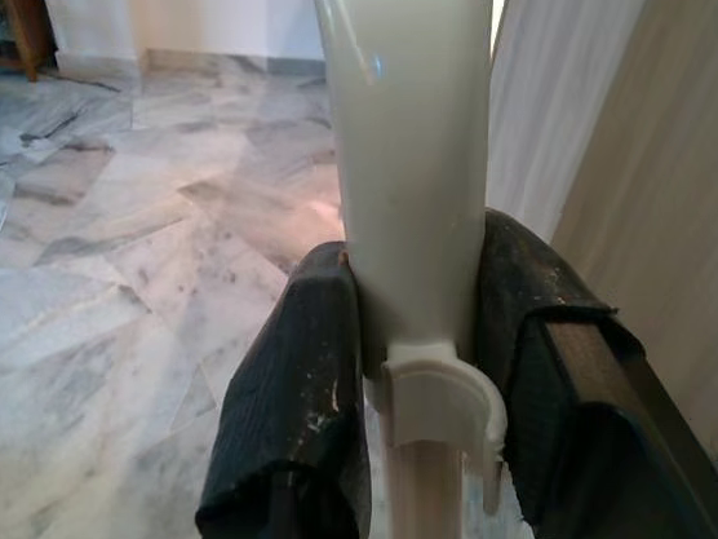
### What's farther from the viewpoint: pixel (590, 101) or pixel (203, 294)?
Pixel (203, 294).

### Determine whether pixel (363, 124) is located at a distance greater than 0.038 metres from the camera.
Yes.

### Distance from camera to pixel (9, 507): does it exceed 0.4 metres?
Yes.

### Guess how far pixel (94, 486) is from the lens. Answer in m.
0.887 metres.

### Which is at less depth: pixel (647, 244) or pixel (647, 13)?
Pixel (647, 13).

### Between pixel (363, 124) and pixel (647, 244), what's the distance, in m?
0.661 metres.

